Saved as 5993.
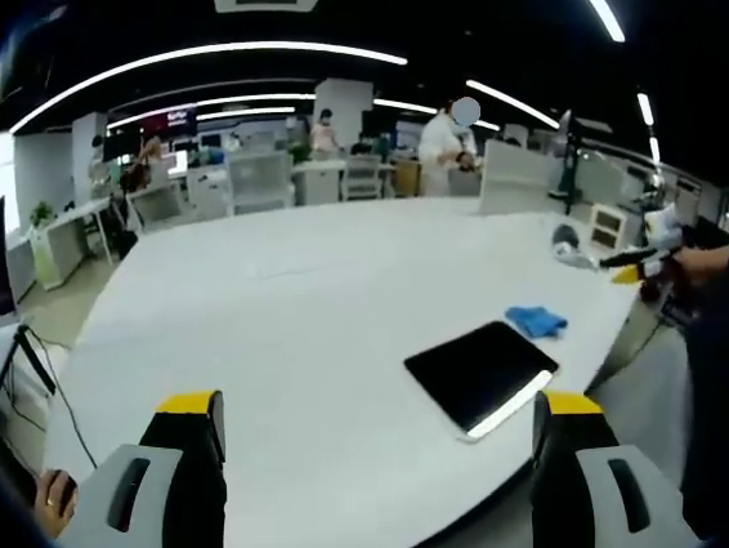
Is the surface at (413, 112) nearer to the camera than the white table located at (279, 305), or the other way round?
Pretty sure it's the white table located at (279, 305).

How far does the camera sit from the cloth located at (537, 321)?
Somewhere near 0.450 meters.

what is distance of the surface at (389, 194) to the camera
Maybe 4.133 meters.

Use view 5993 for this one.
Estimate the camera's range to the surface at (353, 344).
Roughly 0.427 meters.

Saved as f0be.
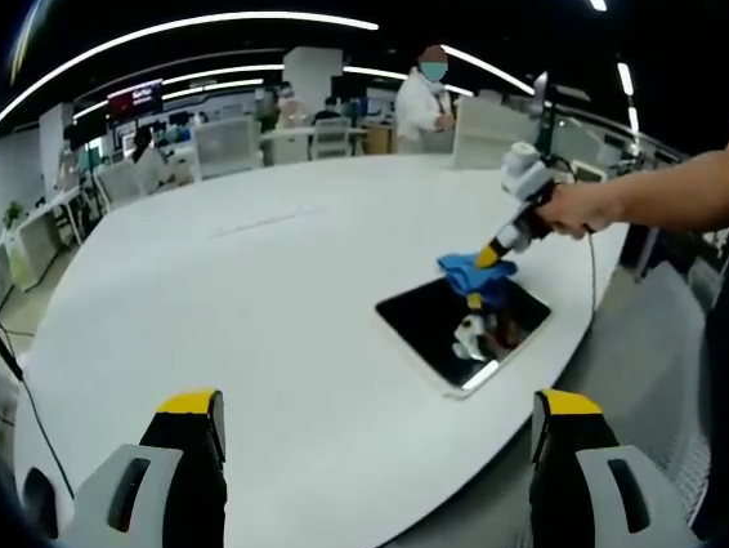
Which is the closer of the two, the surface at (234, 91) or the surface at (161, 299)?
Going with the surface at (161, 299).

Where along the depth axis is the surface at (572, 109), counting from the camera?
The surface at (572, 109) sits about 3.646 meters away.

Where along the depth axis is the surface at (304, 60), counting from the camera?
Close to 4.094 meters.

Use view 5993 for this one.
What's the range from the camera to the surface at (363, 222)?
That's 1.013 meters.

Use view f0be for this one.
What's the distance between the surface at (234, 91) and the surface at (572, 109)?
7.037 meters or so.

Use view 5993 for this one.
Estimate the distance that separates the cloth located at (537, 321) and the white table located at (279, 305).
About 0.508 meters.

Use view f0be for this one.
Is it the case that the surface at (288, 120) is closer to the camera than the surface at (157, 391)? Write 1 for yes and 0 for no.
0

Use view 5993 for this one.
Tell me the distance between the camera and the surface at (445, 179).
1.651 meters from the camera.

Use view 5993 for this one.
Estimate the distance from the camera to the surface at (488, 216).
I'd say 1.228 meters.

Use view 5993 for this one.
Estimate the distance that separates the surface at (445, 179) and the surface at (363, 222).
Straight line: 0.926 meters.

